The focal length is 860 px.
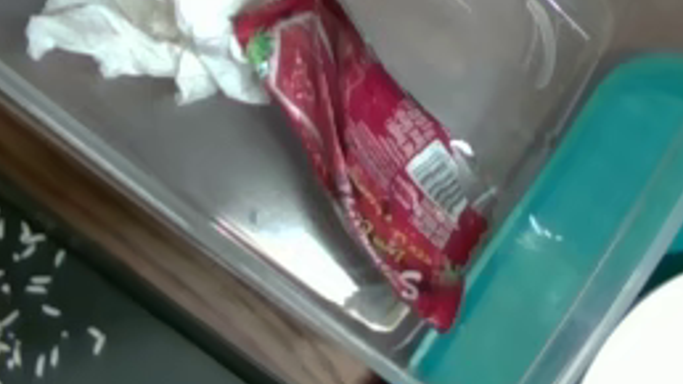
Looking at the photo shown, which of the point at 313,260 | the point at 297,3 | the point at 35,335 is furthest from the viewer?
the point at 313,260

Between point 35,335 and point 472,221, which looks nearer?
point 35,335

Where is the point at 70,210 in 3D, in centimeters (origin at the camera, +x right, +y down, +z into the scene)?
(-9.5, 0.6, 31.1)

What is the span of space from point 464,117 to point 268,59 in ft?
0.34

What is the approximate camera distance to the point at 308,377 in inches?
13.34

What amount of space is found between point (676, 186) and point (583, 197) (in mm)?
99

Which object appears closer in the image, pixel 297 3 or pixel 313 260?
pixel 297 3

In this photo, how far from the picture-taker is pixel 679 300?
36.6 cm

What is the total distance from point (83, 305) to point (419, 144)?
133mm

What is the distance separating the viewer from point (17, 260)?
0.30 metres

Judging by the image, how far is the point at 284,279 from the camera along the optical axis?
32.6cm

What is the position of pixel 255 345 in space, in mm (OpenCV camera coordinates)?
(-32, 57, 333)

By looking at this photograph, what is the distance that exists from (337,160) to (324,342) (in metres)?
0.08

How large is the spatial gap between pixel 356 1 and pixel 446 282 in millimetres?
115

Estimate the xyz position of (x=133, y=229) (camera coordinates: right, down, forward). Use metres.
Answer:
(-0.074, 0.013, 0.318)

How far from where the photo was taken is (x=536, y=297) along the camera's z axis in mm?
353

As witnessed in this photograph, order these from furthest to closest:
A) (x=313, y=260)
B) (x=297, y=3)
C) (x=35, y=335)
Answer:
(x=313, y=260)
(x=35, y=335)
(x=297, y=3)

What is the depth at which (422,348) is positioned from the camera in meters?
0.34

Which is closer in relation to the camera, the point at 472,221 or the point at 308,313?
the point at 308,313

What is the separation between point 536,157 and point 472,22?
0.06 metres

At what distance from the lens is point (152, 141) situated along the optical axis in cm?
31.4

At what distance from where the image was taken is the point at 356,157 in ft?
0.99

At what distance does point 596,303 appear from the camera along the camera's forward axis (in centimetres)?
26.2
